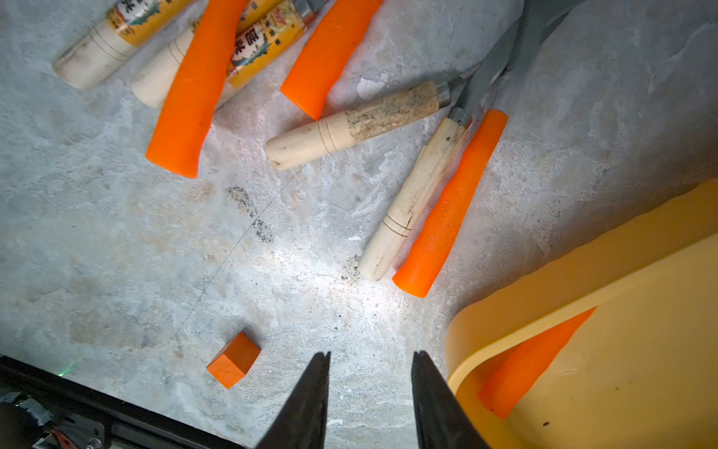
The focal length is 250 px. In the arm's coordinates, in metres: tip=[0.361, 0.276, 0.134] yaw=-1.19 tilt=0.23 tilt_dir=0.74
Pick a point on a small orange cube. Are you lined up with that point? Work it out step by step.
Small orange cube: pixel (233, 359)
Where the gripper would land: (378, 256)
Offset right in the image ≈ -0.134 m
Offset up in the image ≈ -0.103 m
Image right, in the arm's axes = (cos(yaw), sin(yaw)) = (cos(-1.19), sin(-1.19)) = (0.372, -0.928)
Image up, in the arm's axes = (-sin(yaw), cos(yaw)) = (0.928, 0.372)
Move = offset right × image right + offset up × image up = -0.134 × (0.372, -0.928) + (-0.103) × (0.928, 0.372) = (-0.145, 0.086) m
Goal = tip + move = (0.361, 0.276) + (-0.145, 0.086) = (0.216, 0.362) m
Length of the move = √((-0.145)² + 0.086²) = 0.169 m
Lined up (within 0.02 m)? 0.169 ≥ 0.02, so no
